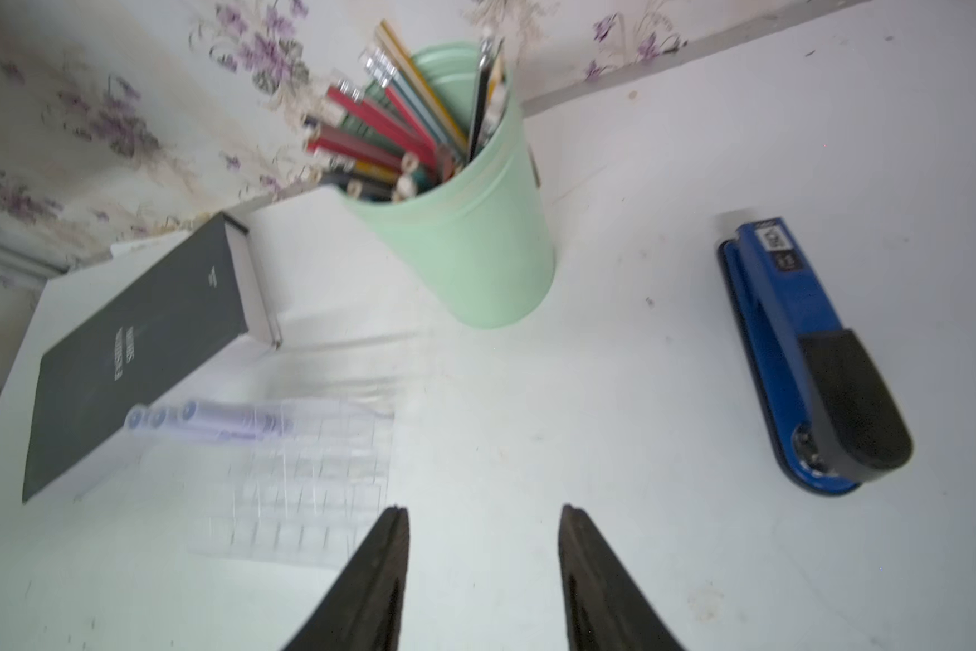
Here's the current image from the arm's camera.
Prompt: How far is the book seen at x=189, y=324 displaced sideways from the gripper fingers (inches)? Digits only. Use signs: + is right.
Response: -11

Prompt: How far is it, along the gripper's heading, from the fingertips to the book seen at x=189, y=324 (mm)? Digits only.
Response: 261

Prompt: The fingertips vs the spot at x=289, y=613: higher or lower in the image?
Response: higher

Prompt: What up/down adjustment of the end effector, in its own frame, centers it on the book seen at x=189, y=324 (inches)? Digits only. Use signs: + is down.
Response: 3

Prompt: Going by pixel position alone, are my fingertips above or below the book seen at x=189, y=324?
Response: below

